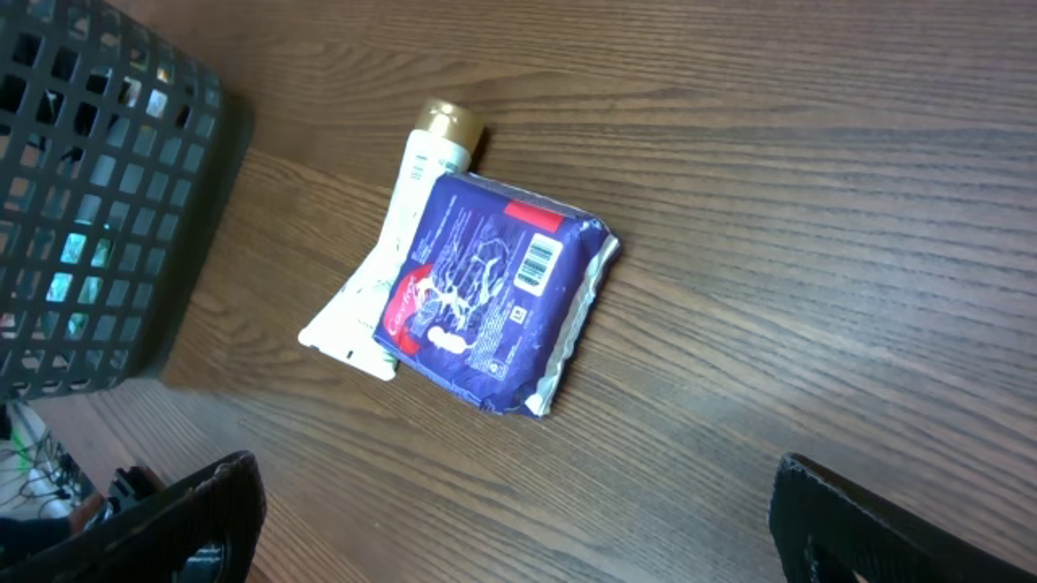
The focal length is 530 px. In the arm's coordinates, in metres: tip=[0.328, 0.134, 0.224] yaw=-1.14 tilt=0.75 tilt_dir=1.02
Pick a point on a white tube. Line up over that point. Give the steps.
White tube: at (444, 138)
Spot straight below the gripper: (703, 413)
Error right in the image: about -0.159 m
Error up in the image: about 0.188 m
Image right, in the arm's axes = (cos(yaw), sin(yaw)) = (cos(-1.14), sin(-1.14)) = (0.418, -0.909)
Image up, in the arm's axes = (-sin(yaw), cos(yaw)) = (0.909, 0.418)
Move = error right * image right + error up * image up = -0.159 * (0.418, -0.909) + 0.188 * (0.909, 0.418) = (0.104, 0.223) m
New position = tip + move = (0.328, 0.134) + (0.104, 0.223) = (0.432, 0.357) m
Distance to move = sqrt(0.104^2 + 0.223^2) = 0.246 m
Lined up before moving (within 0.02 m)? 0.246 >= 0.02, so no
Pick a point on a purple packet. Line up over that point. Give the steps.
Purple packet: at (503, 274)
Spot straight below the gripper: (703, 413)
Error right in the image: about -0.101 m
Error up in the image: about 0.080 m
Image right, in the arm's axes = (cos(yaw), sin(yaw)) = (cos(-1.14), sin(-1.14)) = (0.418, -0.909)
Image up, in the arm's axes = (-sin(yaw), cos(yaw)) = (0.909, 0.418)
Move = error right * image right + error up * image up = -0.101 * (0.418, -0.909) + 0.080 * (0.909, 0.418) = (0.031, 0.125) m
New position = tip + move = (0.328, 0.134) + (0.031, 0.125) = (0.359, 0.259) m
Distance to move = sqrt(0.031^2 + 0.125^2) = 0.129 m
Lined up before moving (within 0.02 m)? 0.129 >= 0.02, so no
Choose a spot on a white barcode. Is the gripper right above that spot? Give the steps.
White barcode: at (545, 248)
Spot straight below the gripper: (703, 413)
Error right in the image: about -0.074 m
Error up in the image: about 0.092 m
Image right, in the arm's axes = (cos(yaw), sin(yaw)) = (cos(-1.14), sin(-1.14)) = (0.418, -0.909)
Image up, in the arm's axes = (-sin(yaw), cos(yaw)) = (0.909, 0.418)
Move = error right * image right + error up * image up = -0.074 * (0.418, -0.909) + 0.092 * (0.909, 0.418) = (0.053, 0.106) m
New position = tip + move = (0.328, 0.134) + (0.053, 0.106) = (0.381, 0.240) m
Distance to move = sqrt(0.053^2 + 0.106^2) = 0.119 m
Lined up (within 0.02 m)? 0.119 >= 0.02, so no
